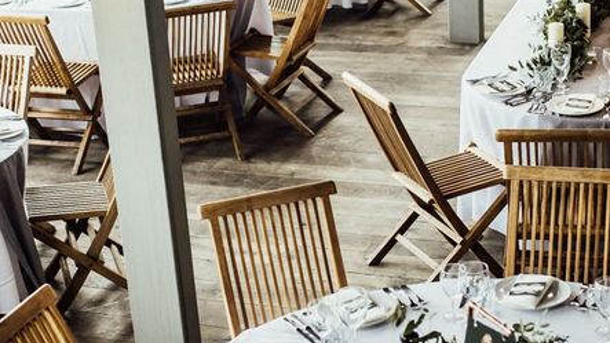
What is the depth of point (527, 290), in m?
3.863
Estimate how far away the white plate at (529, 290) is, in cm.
386.5
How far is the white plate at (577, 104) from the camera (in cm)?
559.4
